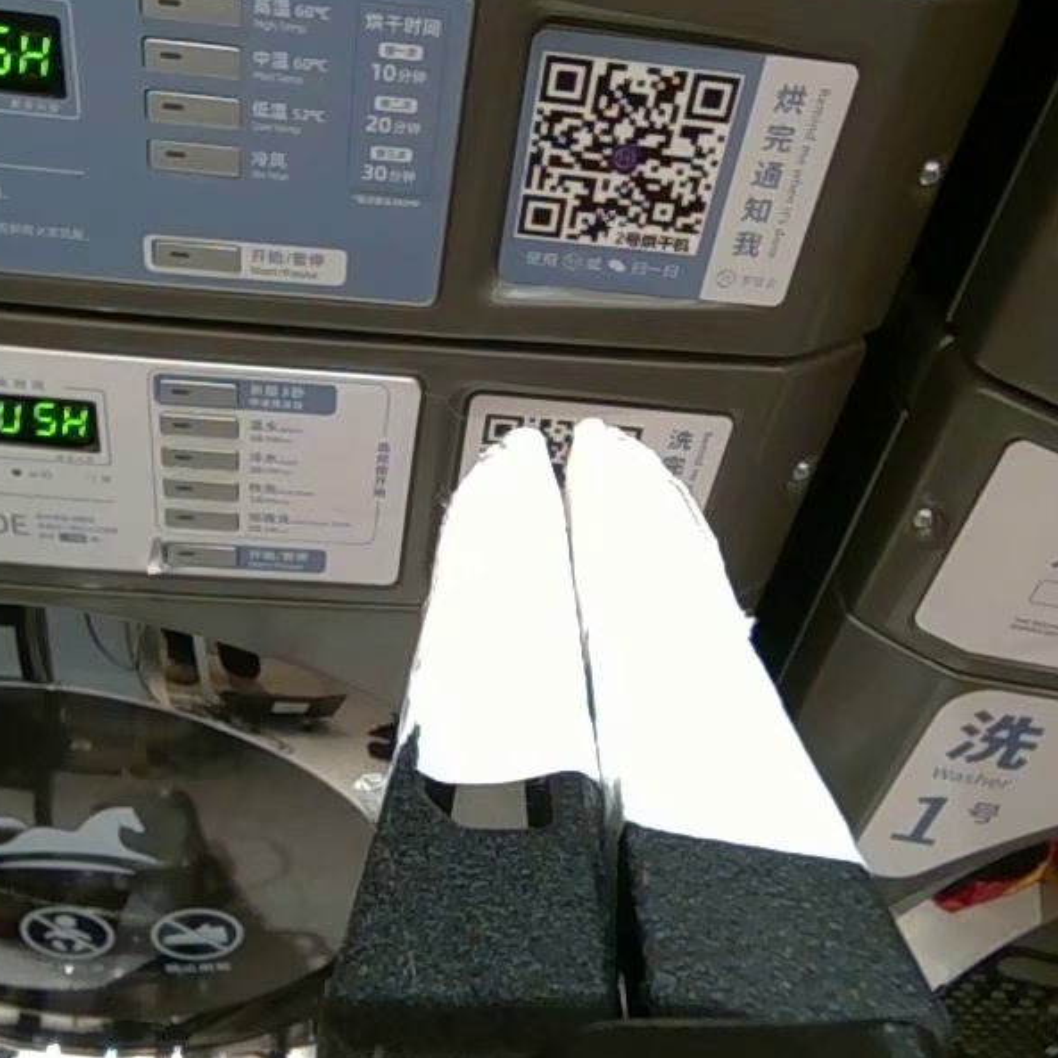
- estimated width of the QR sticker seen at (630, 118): 61 millimeters
